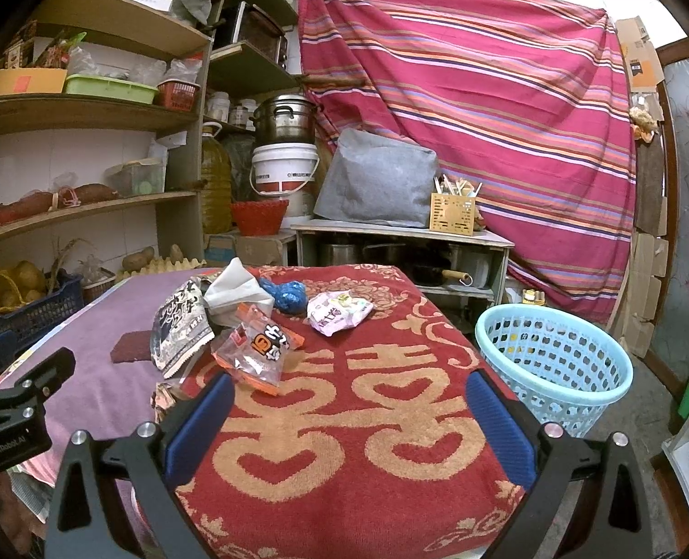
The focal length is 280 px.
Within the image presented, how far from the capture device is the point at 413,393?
9.67 inches

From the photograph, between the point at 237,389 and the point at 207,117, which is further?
the point at 207,117

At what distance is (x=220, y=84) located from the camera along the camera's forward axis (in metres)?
1.02

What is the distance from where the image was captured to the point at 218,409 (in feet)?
0.29

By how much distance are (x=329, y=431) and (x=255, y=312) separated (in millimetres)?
139

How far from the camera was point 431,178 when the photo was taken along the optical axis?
0.91 meters

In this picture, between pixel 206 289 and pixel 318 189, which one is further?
pixel 318 189

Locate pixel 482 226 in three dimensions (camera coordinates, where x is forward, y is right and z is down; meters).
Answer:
(1.023, 0.556, -0.218)

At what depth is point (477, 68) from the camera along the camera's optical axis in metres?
0.90

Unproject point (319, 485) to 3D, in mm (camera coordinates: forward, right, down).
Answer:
(150, -17, 137)

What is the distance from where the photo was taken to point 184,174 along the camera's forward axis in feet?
2.85

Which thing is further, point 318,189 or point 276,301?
point 318,189

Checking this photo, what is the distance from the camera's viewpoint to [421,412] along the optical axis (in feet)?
0.72

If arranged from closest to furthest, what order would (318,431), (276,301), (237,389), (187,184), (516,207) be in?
(318,431) → (237,389) → (276,301) → (187,184) → (516,207)

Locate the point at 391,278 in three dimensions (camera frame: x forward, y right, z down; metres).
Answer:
(0.585, 0.099, -0.003)

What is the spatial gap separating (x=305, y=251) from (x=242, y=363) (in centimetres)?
80.5

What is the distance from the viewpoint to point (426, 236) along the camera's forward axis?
2.796 feet

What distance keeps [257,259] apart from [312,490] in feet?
2.75

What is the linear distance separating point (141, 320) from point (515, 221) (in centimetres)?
135.7

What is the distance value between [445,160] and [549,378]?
1006 mm

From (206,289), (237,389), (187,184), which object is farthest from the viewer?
(187,184)

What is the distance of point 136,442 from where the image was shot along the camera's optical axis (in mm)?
52

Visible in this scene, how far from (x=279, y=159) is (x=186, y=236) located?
1.601 ft
